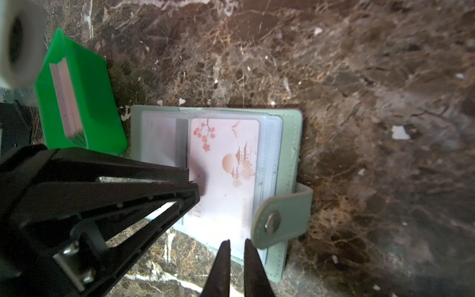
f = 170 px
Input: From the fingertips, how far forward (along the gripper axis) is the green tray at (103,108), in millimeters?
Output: 118 millimeters
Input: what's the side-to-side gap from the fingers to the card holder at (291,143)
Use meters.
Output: Right 0.035 meters
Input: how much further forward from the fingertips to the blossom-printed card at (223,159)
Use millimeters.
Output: 45 millimeters
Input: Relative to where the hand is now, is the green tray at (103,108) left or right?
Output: Left
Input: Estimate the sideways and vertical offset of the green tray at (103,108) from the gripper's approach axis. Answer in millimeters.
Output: Left 139 millimeters / up 49 millimeters
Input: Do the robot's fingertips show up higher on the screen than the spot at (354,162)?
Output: No
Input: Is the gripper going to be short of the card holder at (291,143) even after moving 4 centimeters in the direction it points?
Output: No
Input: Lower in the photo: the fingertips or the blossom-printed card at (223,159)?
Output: The fingertips
